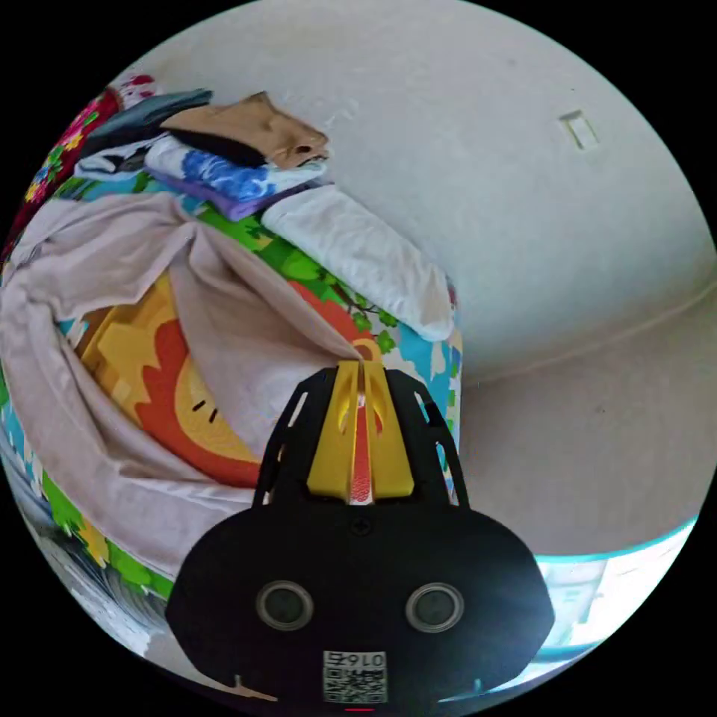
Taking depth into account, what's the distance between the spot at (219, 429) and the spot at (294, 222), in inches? 16.9 in.
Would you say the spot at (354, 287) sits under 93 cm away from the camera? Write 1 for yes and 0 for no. 1
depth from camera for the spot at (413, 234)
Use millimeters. 694 mm.
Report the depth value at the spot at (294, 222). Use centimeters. 38.4 cm.
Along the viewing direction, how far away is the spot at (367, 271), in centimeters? 44.6 cm.
